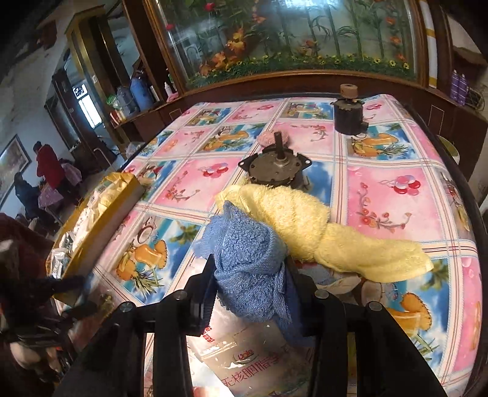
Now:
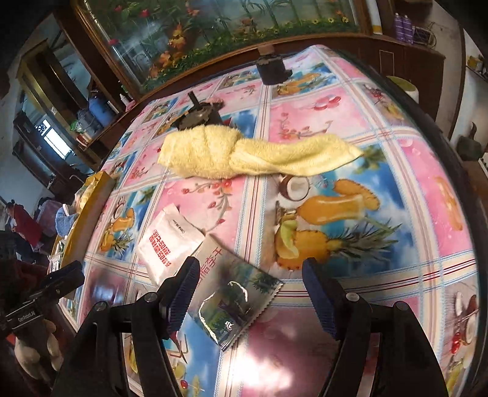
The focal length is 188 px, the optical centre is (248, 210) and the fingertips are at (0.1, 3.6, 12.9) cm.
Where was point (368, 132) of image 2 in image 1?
[441, 242]
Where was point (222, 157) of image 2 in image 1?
[309, 243]
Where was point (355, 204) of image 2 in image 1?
[413, 322]
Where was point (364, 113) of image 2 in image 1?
[440, 214]
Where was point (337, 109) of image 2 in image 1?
[417, 199]
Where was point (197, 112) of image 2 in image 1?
[276, 159]
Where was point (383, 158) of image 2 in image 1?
[447, 277]
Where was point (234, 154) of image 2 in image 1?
[323, 243]
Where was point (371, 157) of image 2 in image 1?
[437, 274]
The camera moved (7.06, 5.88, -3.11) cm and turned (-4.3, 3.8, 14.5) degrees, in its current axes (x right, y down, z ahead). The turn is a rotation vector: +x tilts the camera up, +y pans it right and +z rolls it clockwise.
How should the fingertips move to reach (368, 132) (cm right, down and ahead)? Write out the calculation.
Match in image 1: (441, 242)
Lens distortion: too large to triangulate
Depth by eye ≈ 16.4 cm
Right of the camera ≈ 13.3 cm
Down from the camera ≈ -8.6 cm
Offset = (right, down, depth) - fingertips = (13.3, -8.6, 16.4) - (0.1, 3.6, 12.9) = (13.2, -12.2, 3.5) cm
Between the fingers? no
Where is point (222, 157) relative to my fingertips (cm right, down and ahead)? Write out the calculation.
Match in image 1: (309, 243)
Lens distortion: small
Without the rotation = (309, 243) rotated by (4.3, -3.8, -14.5) degrees = (300, 214)
Disparity in x = 300 - 222 = 78 px
Pixels from centre = 300 - 248 = 52 px
Depth = (focal length · move right - pixels from centre · move ahead) / disparity = (188 · 7.06 - 52 · (-3.11)) / 78 = (1327.28 - (-161.72)) / 78 = 1489 / 78 = 19.1 cm
Right of the camera ≈ -2.8 cm
Down from the camera ≈ -5.5 cm
Offset = (right, down, depth) - fingertips = (-2.8, -5.5, 19.1) - (0.1, 3.6, 12.9) = (-2.9, -9.1, 6.2) cm
Between the fingers? no
